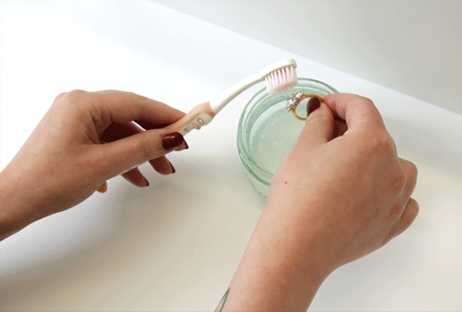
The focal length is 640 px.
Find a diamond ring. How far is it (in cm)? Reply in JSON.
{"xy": [297, 100], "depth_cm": 44.1}
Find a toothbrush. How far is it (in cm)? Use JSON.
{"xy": [214, 106], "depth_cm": 42.8}
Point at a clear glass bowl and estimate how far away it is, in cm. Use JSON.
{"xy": [271, 131], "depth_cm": 48.5}
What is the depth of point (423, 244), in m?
0.446
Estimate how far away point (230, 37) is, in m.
0.520
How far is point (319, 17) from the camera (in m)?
0.453
